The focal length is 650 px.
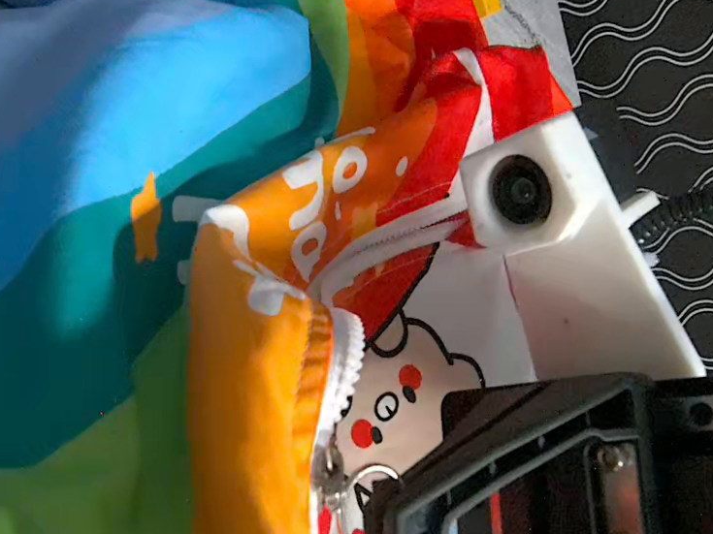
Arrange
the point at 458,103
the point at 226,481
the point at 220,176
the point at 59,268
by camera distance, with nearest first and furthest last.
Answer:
the point at 226,481 → the point at 59,268 → the point at 220,176 → the point at 458,103

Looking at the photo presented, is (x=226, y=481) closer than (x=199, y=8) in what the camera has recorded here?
Yes

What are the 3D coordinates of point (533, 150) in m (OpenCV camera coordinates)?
(0.048, -0.030, 0.189)

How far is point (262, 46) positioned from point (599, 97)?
600mm

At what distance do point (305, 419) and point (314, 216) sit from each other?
101 mm

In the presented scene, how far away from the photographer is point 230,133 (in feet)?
0.680

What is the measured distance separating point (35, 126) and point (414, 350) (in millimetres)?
144

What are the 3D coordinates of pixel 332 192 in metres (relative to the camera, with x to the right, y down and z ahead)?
(-0.009, -0.022, 0.220)

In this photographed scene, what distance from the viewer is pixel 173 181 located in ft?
0.599

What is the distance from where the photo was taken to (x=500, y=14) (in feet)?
1.847

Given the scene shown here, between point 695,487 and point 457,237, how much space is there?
0.113 meters

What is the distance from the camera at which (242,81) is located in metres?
0.213

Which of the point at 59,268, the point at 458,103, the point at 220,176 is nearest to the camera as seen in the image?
the point at 59,268

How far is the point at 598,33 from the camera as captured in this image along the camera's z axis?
732mm

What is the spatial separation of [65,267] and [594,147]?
149 mm

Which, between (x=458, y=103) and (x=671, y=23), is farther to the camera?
(x=671, y=23)

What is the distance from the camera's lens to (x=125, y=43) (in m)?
0.174

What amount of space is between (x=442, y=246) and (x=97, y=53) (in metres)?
0.134

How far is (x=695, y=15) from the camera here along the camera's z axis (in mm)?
674

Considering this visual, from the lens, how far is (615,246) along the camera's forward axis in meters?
0.195

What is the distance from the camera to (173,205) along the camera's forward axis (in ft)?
0.591

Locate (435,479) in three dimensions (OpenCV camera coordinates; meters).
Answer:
(0.018, 0.046, 0.148)

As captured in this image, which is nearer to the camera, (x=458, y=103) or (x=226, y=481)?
(x=226, y=481)
